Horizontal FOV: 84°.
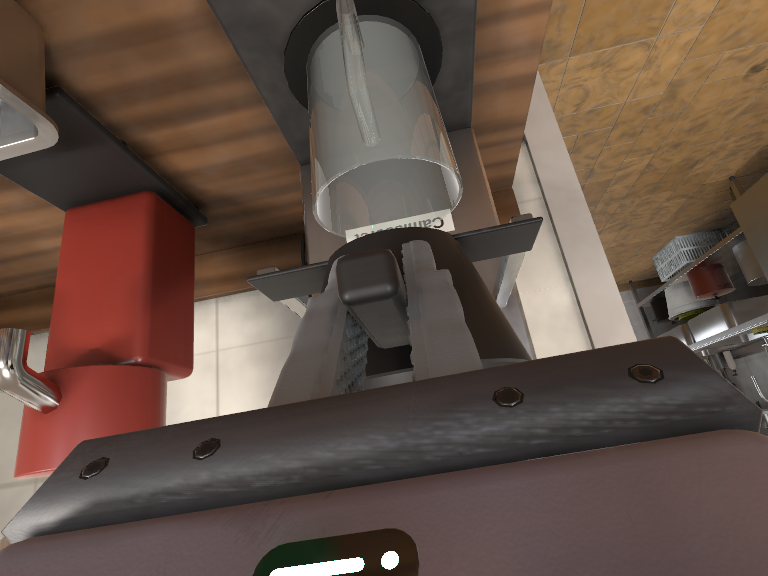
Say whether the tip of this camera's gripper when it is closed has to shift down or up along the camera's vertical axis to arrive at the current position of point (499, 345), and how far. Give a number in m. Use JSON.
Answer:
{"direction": "down", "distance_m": 0.031}

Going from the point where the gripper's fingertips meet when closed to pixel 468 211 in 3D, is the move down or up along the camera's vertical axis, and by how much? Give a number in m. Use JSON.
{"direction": "up", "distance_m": 0.071}

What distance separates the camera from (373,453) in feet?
0.206

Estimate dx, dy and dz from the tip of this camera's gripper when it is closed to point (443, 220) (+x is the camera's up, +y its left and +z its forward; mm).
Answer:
(62, -59, 247)

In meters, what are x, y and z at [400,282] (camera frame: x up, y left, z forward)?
(0.002, -0.005, 0.121)

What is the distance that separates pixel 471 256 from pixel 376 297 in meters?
0.153

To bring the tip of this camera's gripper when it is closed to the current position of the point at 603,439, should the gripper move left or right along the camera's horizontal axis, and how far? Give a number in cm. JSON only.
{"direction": "right", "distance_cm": 2.8}

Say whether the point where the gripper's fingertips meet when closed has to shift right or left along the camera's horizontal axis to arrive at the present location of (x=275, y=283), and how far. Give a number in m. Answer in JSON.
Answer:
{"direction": "left", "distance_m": 0.065}

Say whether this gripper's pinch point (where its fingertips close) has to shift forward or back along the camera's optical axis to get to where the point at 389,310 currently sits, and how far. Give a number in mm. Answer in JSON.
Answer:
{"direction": "back", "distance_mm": 58}

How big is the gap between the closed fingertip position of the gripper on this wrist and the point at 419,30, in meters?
0.263

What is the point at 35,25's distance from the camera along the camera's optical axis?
335 mm

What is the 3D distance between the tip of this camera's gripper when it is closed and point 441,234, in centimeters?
5.3

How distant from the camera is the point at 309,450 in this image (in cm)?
6.6

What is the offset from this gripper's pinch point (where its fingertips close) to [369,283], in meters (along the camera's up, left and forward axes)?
(-0.005, 0.005, -0.069)

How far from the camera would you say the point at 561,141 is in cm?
70.0

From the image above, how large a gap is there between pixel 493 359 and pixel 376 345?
0.049 metres

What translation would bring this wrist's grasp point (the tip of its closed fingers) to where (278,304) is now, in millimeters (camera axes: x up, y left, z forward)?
(-33, 172, 509)

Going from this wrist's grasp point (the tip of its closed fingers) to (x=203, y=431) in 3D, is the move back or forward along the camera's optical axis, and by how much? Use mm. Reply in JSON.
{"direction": "back", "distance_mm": 109}

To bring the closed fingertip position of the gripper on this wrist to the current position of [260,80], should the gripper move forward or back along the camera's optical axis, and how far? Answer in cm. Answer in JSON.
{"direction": "forward", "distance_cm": 19.0}

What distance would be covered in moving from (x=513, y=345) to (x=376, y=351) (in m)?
0.064
